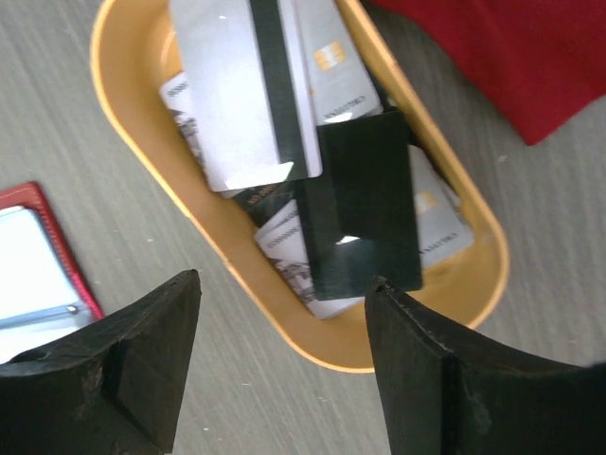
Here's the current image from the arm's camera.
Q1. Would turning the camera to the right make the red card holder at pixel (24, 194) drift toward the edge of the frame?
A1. Yes.

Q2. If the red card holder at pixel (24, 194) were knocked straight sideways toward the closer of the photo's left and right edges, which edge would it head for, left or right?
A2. Left.

